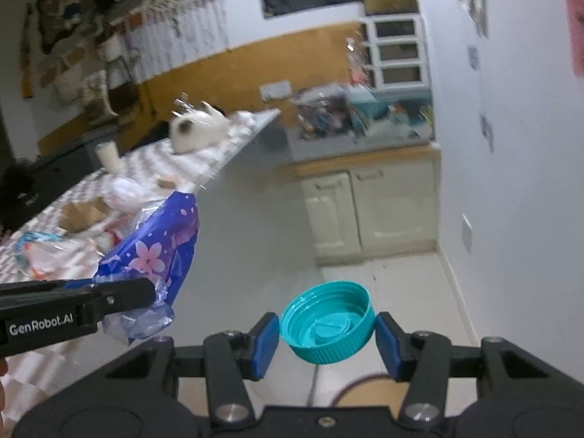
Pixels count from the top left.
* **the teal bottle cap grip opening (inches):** 1.6
